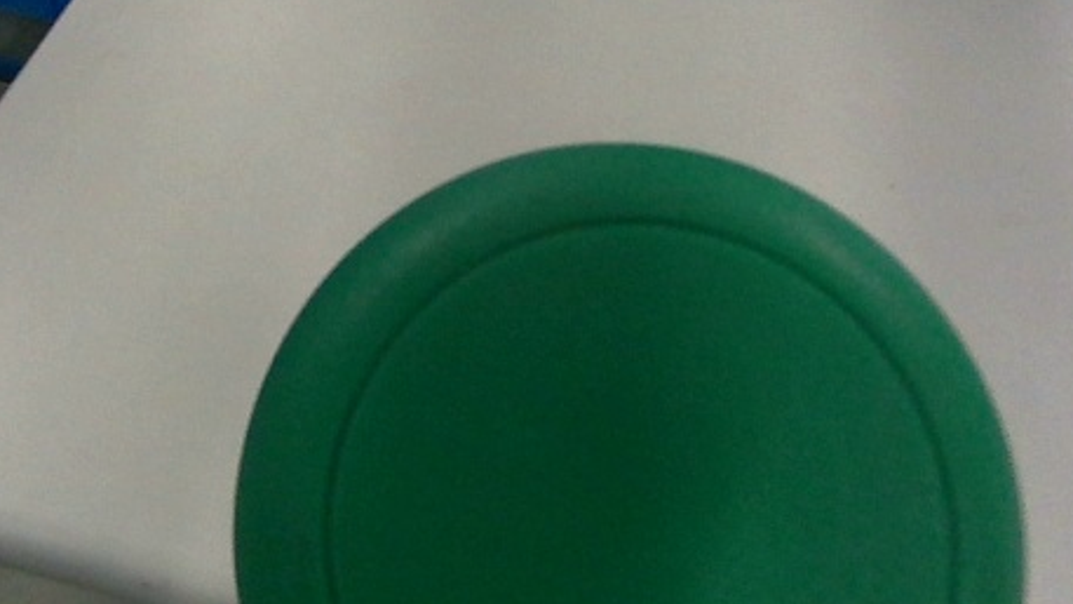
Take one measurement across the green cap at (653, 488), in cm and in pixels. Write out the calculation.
Actual size ≈ 5.9 cm
Edge pixels: (238, 488), (1017, 488)
Apparent size = 1017 - 238 = 779 px
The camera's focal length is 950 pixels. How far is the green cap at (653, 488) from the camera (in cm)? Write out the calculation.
Depth = focal length × actual size / apparent size = 950 × 5.9 / 779 = 7.2 cm
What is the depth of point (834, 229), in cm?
7.5
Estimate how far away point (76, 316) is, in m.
0.286
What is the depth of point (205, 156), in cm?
33.0
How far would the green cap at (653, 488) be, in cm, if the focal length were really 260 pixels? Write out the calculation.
Depth = focal length × actual size / apparent size = 260 × 5.9 / 779 = 2.0 cm
